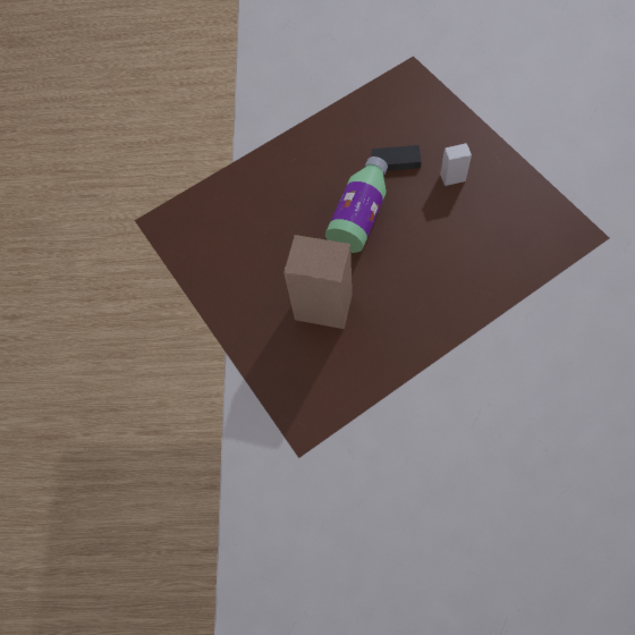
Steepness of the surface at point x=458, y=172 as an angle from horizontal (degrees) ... 90
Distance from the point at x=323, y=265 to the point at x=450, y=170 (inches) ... 10.8
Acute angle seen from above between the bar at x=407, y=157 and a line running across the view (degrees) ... 3
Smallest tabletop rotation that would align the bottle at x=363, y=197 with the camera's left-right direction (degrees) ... 68
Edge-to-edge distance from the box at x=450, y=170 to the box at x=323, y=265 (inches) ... 8.4
